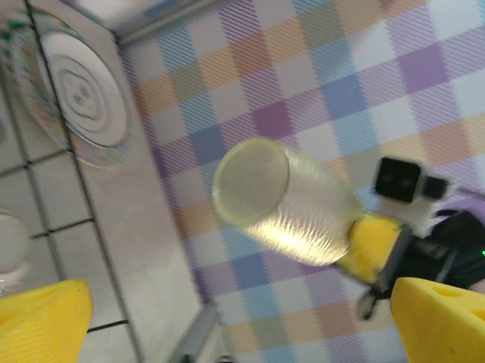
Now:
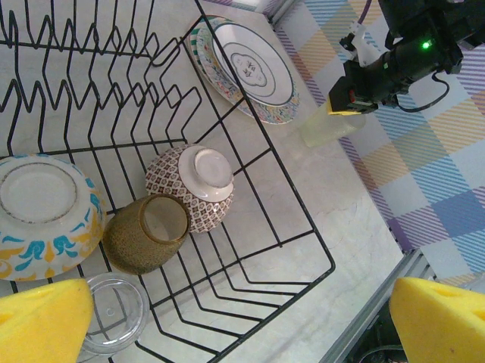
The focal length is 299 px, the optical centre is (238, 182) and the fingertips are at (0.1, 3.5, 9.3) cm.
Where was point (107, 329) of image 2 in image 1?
out of view
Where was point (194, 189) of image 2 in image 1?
out of view
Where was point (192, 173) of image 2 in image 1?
out of view
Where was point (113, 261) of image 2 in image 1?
out of view
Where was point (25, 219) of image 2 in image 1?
out of view
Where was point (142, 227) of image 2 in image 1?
out of view
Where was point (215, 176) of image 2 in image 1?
[3, 257]
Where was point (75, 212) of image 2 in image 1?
out of view
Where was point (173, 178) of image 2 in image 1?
out of view
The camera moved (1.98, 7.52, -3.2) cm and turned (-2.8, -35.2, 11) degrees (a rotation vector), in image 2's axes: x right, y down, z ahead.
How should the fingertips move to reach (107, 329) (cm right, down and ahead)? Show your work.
Match in image 1: out of view, so can't triangulate
Depth ≈ 20.8 cm
Right of the camera ≈ -9.2 cm
Down from the camera ≈ 10.4 cm
Offset = (right, down, depth) - fingertips = (-9.2, 10.4, 20.8) - (0.1, 3.5, 9.3) = (-9.3, 6.9, 11.5) cm
Between the fingers? no
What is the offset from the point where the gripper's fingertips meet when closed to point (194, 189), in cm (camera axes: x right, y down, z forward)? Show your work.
Match in image 1: out of view, so can't triangulate
Depth ≈ 32.9 cm
Right of the camera = (x - centre x) * depth / focal length = (194 - 238) * 32.9 / 299 = -4.8 cm
Down from the camera = (y - centre y) * depth / focal length = (189 - 182) * 32.9 / 299 = 0.8 cm
Offset = (right, down, depth) - fingertips = (-4.8, 0.8, 32.9) - (0.1, 3.5, 9.3) = (-4.9, -2.7, 23.6) cm
Between the fingers? no
